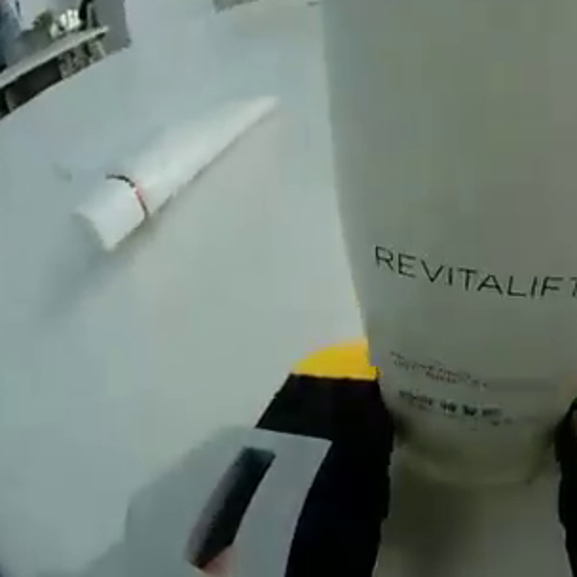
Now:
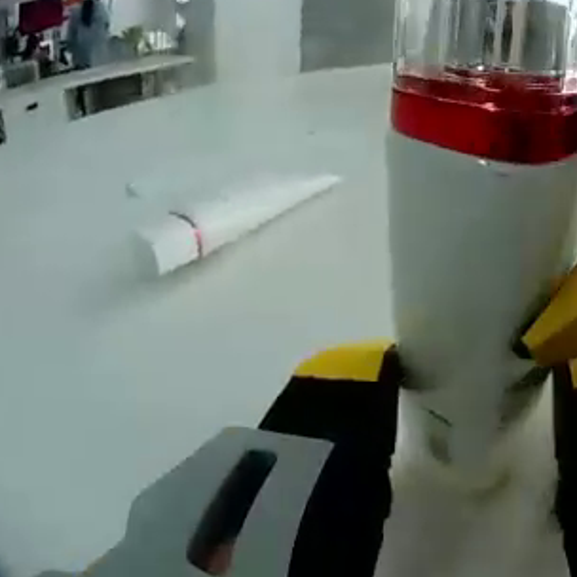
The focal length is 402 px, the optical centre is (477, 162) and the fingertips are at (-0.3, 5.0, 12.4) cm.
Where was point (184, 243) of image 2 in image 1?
[126, 208]
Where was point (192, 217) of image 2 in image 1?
[130, 175]
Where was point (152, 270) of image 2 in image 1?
[98, 248]
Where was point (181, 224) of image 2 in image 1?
[120, 187]
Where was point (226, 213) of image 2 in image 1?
[165, 163]
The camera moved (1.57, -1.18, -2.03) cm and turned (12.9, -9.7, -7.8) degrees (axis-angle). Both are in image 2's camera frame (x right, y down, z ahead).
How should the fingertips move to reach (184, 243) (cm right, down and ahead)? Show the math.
Same point in image 1: (126, 208)
Lens distortion: too large to triangulate
Depth ~ 18.9 cm
Right of the camera ~ -17.5 cm
Down from the camera ~ 4.8 cm
Offset = (right, down, depth) - fingertips = (-17.5, 4.8, 18.9) - (-0.3, 5.0, 12.4) = (-17.2, -0.2, 6.5) cm
If I closed now, would that point be between the fingertips? no
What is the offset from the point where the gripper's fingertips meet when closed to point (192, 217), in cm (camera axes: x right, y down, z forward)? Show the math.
Same point in image 1: (130, 175)
Lens distortion: too large to triangulate
Depth ~ 20.3 cm
Right of the camera ~ -17.8 cm
Down from the camera ~ 3.4 cm
Offset = (right, down, depth) - fingertips = (-17.8, 3.4, 20.3) - (-0.3, 5.0, 12.4) = (-17.5, -1.6, 7.9) cm
If I closed now, would that point be between the fingertips? no
